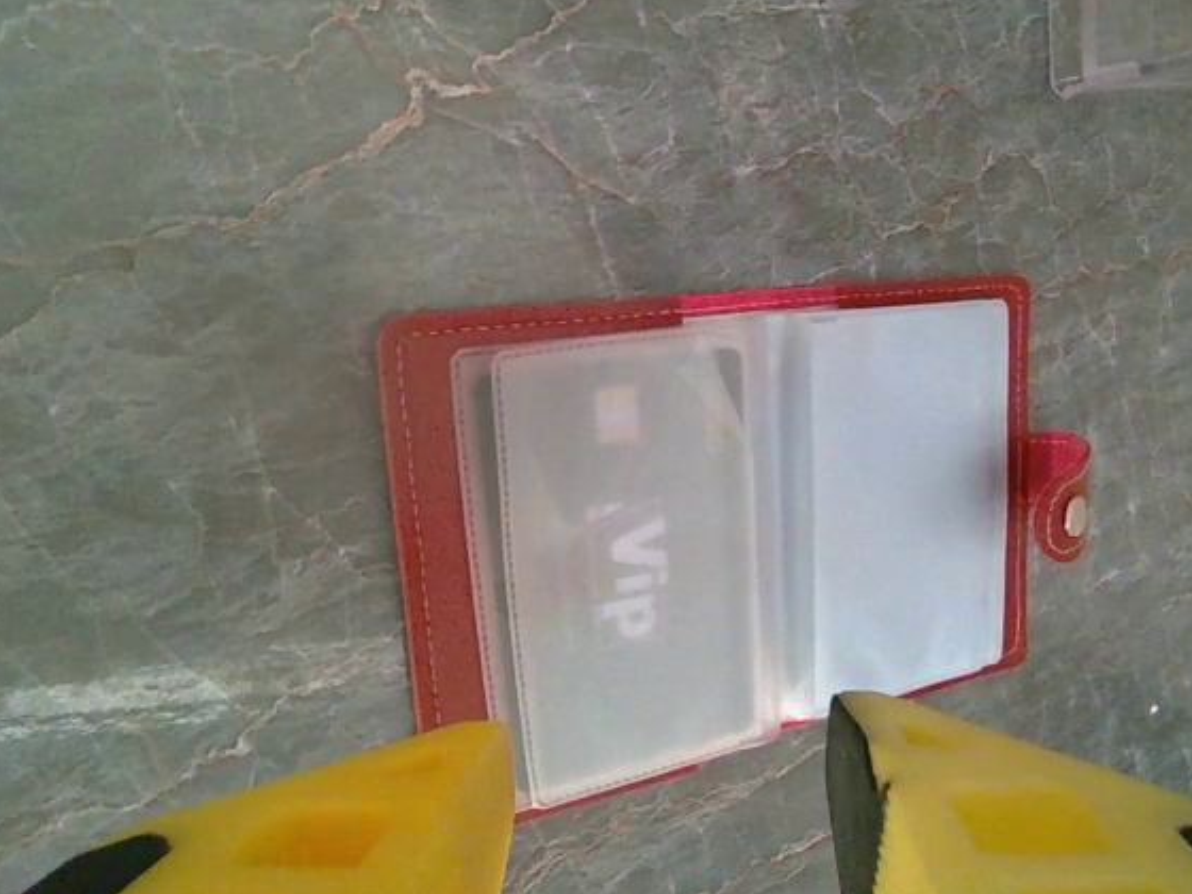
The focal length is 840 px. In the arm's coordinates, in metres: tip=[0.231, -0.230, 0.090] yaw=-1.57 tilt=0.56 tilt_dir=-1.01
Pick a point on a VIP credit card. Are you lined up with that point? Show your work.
VIP credit card: pixel (626, 554)
Where the gripper would land: (491, 560)
Error right in the picture ≈ 0.026 m
Error up in the picture ≈ -0.003 m
Picture right, in the arm's axes = (cos(yaw), sin(yaw)) = (cos(-1.57), sin(-1.57)) = (0.001, -1.000)
Picture up, in the arm's axes = (-sin(yaw), cos(yaw)) = (1.000, 0.001)
Move = error right × picture right + error up × picture up = 0.026 × (0.001, -1.000) + (-0.003) × (1.000, 0.001) = (-0.003, -0.026) m
New position = tip + move = (0.231, -0.230) + (-0.003, -0.026) = (0.228, -0.256) m
Length of the move = √((-0.003)² + (-0.026)²) = 0.026 m
Lined up (within 0.02 m)? 0.026 ≥ 0.02, so no
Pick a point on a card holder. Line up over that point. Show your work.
Card holder: pixel (424, 533)
Where the gripper would land: (491, 560)
Error right in the picture ≈ -0.012 m
Error up in the picture ≈ 0.006 m
Picture right, in the arm's axes = (cos(yaw), sin(yaw)) = (cos(-1.57), sin(-1.57)) = (0.001, -1.000)
Picture up, in the arm's axes = (-sin(yaw), cos(yaw)) = (1.000, 0.001)
Move = error right × picture right + error up × picture up = -0.012 × (0.001, -1.000) + 0.006 × (1.000, 0.001) = (0.006, 0.012) m
New position = tip + move = (0.231, -0.230) + (0.006, 0.012) = (0.237, -0.218) m
Length of the move = √(0.006² + 0.012²) = 0.013 m
Already lined up (within 0.02 m)? 0.013 < 0.02, so yes
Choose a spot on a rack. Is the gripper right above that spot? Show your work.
Rack: pixel (1180, 11)
Where the gripper would land: (491, 560)
Error right in the picture ≈ 0.192 m
Error up in the picture ≈ 0.119 m
Picture right, in the arm's axes = (cos(yaw), sin(yaw)) = (cos(-1.57), sin(-1.57)) = (0.001, -1.000)
Picture up, in the arm's axes = (-sin(yaw), cos(yaw)) = (1.000, 0.001)
Move = error right × picture right + error up × picture up = 0.192 × (0.001, -1.000) + 0.119 × (1.000, 0.001) = (0.119, -0.192) m
New position = tip + move = (0.231, -0.230) + (0.119, -0.192) = (0.350, -0.422) m
Length of the move = √(0.119² + (-0.192)²) = 0.226 m
Lined up (within 0.02 m)? 0.226 ≥ 0.02, so no
